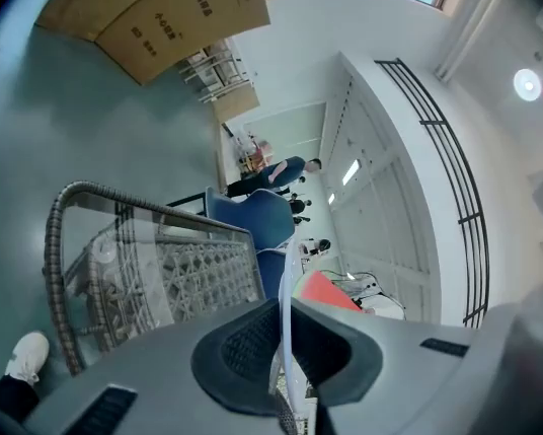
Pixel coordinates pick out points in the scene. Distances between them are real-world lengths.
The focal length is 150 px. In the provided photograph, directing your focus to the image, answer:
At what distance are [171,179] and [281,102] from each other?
3005 mm

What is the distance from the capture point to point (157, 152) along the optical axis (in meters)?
1.023

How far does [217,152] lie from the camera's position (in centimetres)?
227.7

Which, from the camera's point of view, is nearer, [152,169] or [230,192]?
[152,169]

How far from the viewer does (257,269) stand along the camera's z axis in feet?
2.099

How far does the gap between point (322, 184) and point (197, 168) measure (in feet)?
14.836

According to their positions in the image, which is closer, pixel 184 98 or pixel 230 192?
pixel 184 98

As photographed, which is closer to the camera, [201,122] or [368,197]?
[201,122]

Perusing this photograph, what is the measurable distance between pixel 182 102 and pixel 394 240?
3.977 metres

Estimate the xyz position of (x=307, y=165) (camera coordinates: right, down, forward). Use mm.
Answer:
(596, -871, 2457)

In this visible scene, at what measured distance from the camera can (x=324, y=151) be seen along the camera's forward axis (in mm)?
5103

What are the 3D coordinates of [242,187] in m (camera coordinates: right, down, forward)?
(-0.470, -0.496, 2.453)

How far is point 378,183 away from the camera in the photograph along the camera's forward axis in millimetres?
2669

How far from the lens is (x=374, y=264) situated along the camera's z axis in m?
3.428

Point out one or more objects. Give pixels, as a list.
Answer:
- wedge (327, 291)

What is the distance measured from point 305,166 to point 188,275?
2501mm

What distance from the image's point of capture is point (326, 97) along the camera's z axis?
2.880m

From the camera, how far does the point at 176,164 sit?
125.6cm
